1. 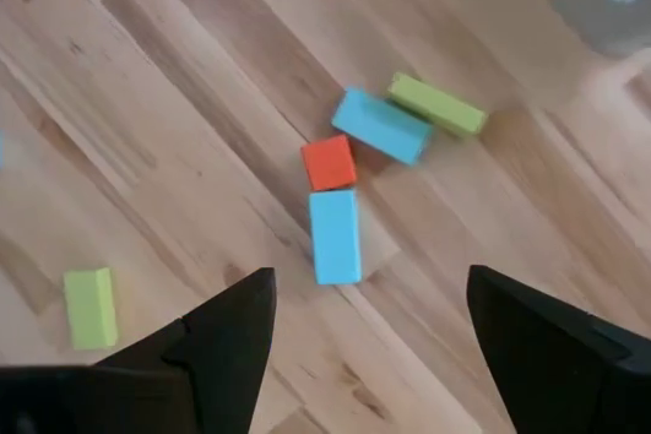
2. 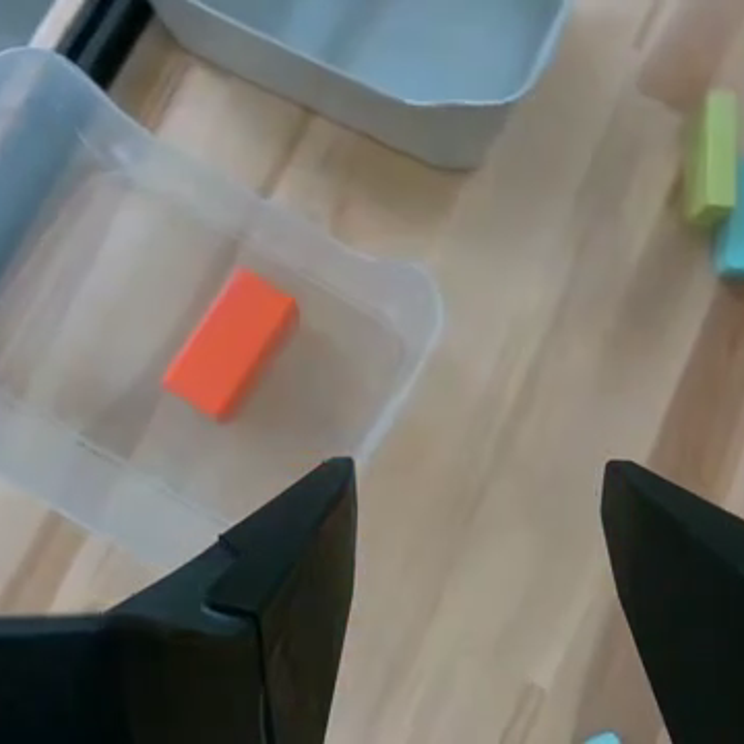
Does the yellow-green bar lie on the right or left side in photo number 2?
right
